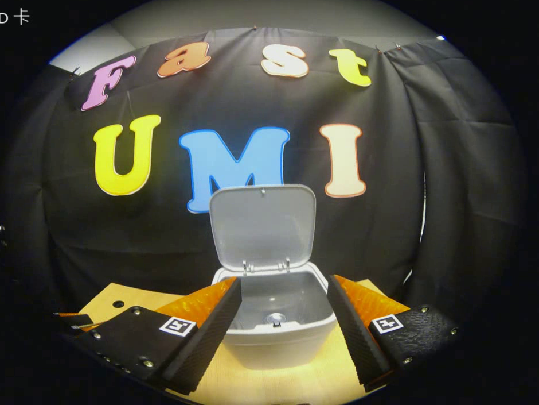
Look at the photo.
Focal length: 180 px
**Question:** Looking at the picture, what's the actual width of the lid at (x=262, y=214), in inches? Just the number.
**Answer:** 7.7

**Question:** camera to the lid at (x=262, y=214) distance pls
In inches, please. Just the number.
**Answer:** 12.8

